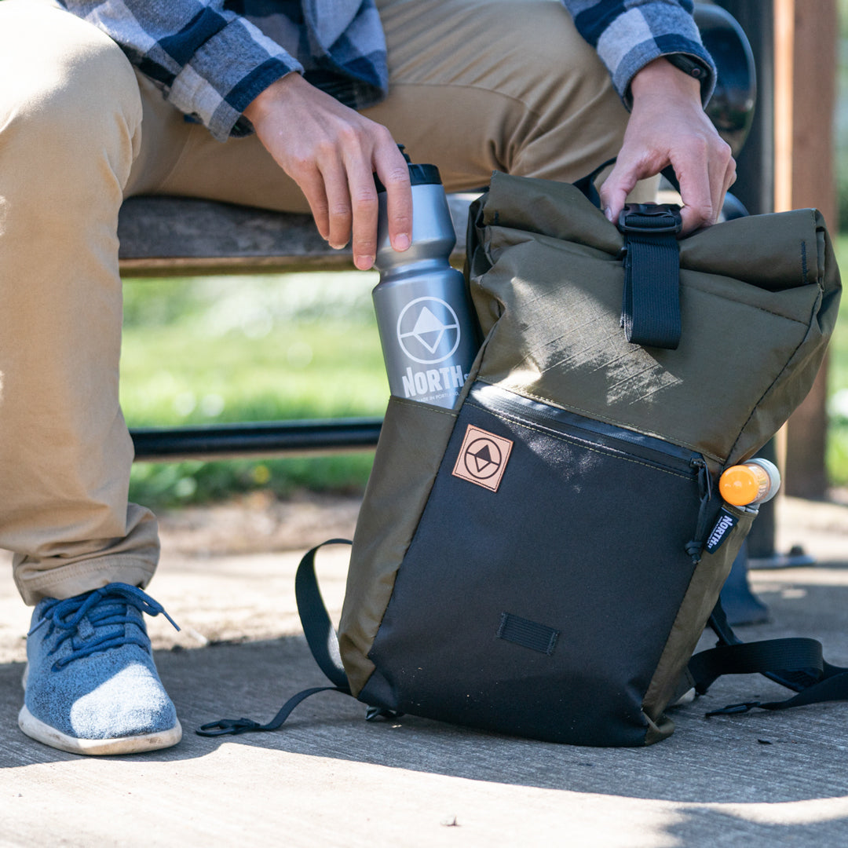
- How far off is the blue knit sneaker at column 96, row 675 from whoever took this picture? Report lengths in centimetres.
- 130.0 centimetres
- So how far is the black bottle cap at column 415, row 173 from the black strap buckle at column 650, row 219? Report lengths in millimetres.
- 196 millimetres
